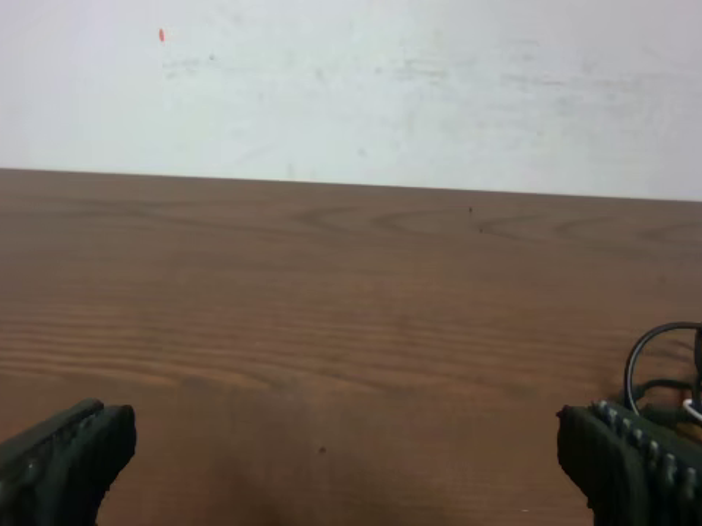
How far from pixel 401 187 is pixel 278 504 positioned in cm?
43.6

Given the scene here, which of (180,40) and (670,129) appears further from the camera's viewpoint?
(670,129)

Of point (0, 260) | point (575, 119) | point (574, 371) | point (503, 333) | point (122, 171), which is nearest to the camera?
point (574, 371)

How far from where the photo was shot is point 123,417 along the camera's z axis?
90 mm

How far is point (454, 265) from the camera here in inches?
18.01

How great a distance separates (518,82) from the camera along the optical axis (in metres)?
0.54

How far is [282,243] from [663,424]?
34.6cm

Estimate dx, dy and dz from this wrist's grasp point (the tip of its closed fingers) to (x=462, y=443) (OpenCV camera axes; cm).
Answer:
(6.8, 7.5, 19.0)

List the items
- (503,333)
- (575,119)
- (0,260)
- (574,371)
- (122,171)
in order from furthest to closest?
(122,171) → (575,119) → (0,260) → (503,333) → (574,371)

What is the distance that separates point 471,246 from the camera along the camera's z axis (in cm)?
48.9

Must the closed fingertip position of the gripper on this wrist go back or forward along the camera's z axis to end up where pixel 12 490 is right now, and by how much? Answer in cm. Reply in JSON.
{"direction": "back", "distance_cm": 3.4}

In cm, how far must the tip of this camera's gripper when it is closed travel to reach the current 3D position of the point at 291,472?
19.1

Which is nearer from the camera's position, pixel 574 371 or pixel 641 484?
pixel 641 484

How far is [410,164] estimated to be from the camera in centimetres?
59.6

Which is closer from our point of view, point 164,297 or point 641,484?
point 641,484

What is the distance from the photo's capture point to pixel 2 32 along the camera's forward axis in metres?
0.52

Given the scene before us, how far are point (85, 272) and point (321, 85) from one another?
31.9 cm

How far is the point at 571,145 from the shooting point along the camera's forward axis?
0.58 m

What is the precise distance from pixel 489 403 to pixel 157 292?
10.88 inches

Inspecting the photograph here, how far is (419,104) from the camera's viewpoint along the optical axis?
557 mm

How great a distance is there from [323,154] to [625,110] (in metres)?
0.36

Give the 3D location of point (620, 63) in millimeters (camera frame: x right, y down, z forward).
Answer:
(307, -227, 534)

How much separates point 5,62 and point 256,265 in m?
0.39

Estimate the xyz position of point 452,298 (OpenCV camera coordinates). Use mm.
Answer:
(88, 31, 411)

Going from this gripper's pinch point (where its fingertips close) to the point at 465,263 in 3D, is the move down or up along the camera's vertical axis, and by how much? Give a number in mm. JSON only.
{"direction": "up", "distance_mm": 33}

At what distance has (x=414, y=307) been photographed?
1.306 ft

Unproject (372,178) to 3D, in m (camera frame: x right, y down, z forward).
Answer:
(0.027, -0.107, 0.606)
